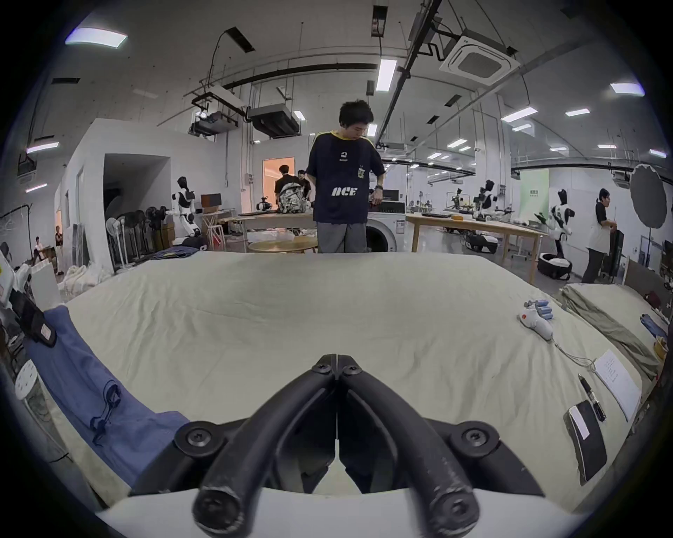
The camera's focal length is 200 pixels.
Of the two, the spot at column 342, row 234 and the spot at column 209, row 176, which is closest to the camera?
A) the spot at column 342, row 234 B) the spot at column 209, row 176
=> A
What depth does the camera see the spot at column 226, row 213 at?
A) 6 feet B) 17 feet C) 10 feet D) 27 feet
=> B
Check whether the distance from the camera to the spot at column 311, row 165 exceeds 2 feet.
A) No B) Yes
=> B
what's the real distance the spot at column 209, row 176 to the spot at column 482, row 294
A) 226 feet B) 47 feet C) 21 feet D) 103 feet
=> C
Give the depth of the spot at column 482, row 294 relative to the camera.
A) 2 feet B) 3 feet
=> A
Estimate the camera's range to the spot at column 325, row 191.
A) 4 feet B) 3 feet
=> A
